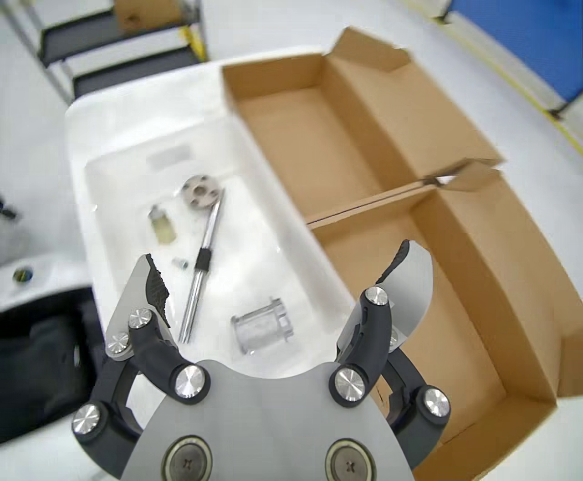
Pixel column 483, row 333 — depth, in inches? 11.6 inches or so.
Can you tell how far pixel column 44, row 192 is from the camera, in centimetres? Roughly 98.0 centimetres from the viewpoint.
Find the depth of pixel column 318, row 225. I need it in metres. The camera is 0.273 metres from pixel column 318, row 225.
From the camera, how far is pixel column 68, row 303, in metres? The depth is 0.566 metres.
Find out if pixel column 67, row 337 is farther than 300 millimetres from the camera Yes.
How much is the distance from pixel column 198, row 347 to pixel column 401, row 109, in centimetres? Looks like 52.9 centimetres.
